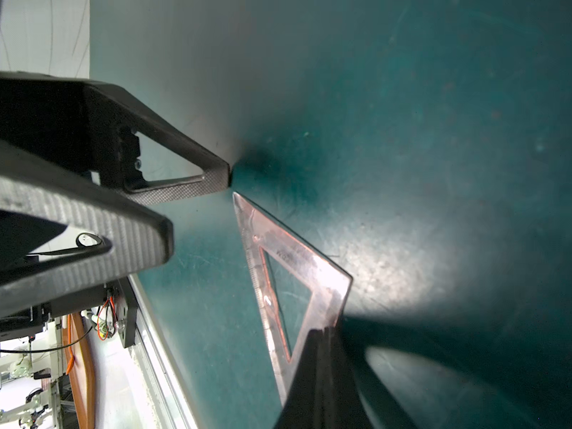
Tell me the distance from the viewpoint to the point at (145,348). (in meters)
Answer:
0.283 meters
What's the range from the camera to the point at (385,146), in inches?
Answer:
3.2 inches
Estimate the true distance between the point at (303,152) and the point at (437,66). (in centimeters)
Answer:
5.7 centimeters
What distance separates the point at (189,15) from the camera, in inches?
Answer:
7.2 inches
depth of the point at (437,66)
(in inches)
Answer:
2.7 inches
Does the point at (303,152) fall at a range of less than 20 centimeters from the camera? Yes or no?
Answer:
yes
